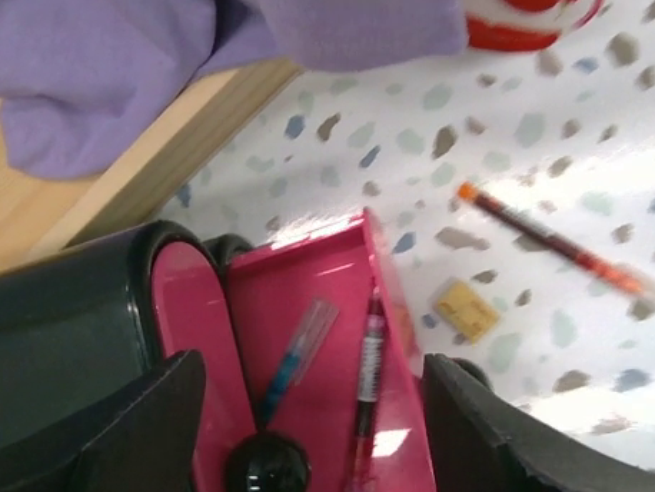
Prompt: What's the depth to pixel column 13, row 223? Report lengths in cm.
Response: 41 centimetres.

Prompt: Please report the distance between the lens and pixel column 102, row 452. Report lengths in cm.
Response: 8 centimetres.

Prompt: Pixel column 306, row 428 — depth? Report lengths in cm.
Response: 27 centimetres.

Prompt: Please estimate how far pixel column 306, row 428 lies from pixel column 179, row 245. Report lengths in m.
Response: 0.12 metres.

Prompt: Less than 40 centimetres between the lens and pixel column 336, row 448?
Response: Yes.

